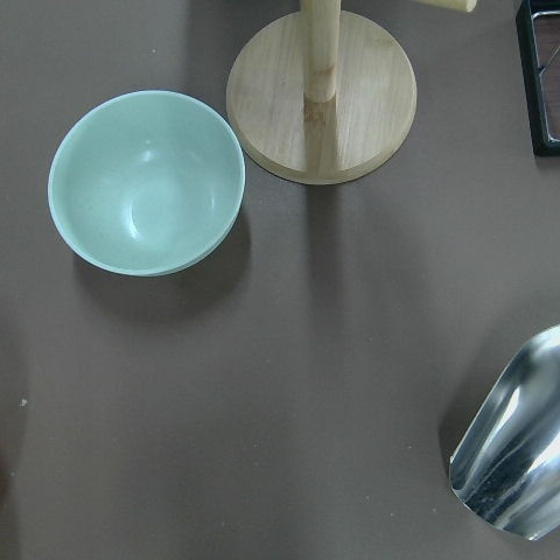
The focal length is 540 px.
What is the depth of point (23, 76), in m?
0.455
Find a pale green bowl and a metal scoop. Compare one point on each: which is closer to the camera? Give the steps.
Pale green bowl: at (146, 182), depth ≈ 41.5 cm
Metal scoop: at (553, 449), depth ≈ 34.4 cm
Depths: 34.4 < 41.5
Closer to the camera: metal scoop
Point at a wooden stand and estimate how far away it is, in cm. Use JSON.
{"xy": [322, 93], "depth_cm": 41.0}
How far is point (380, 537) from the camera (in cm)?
35.6
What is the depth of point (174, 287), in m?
0.405
